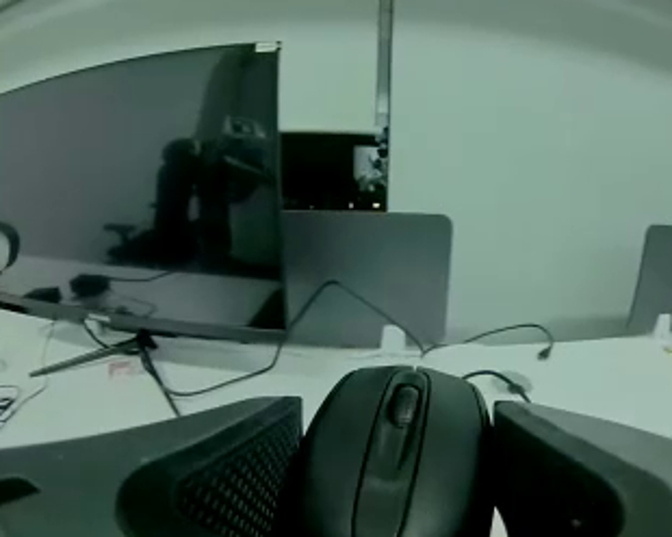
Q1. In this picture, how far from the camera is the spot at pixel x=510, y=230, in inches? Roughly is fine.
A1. 30 in

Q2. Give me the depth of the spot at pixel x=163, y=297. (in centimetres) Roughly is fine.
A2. 45 cm

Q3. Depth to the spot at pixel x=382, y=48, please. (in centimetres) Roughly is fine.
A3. 70 cm

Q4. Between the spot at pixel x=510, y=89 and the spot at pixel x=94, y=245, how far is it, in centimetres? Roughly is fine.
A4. 91 cm

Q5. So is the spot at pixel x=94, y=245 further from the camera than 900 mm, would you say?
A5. no

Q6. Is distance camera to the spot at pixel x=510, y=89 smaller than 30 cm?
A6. no

